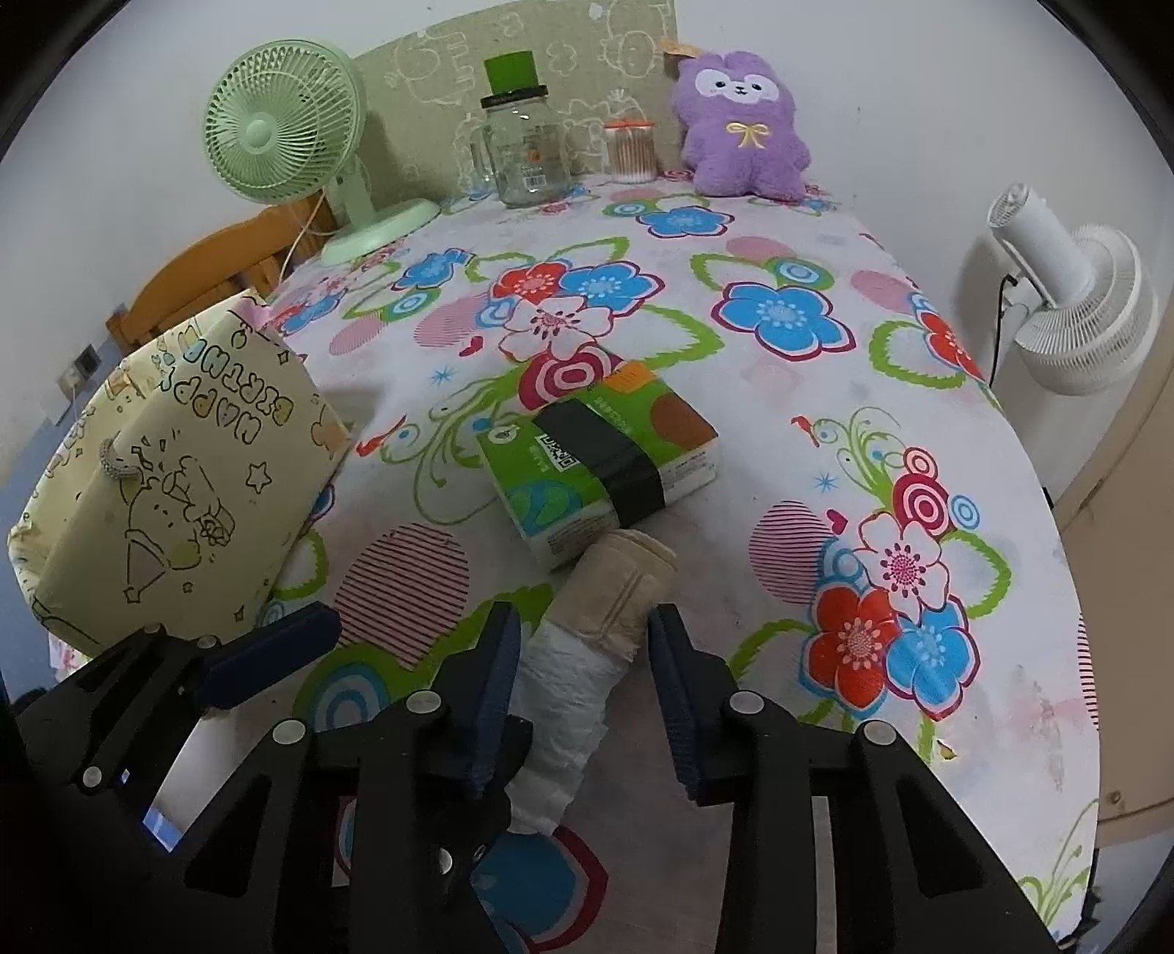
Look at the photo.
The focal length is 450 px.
The true width of the green tissue pack is seven centimetres.
Comparing how far the flowered tablecloth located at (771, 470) and the cotton swab tub are from the camera, the nearer is the flowered tablecloth.
In this image, the depth of the rolled cloth is roughly twelve centimetres.
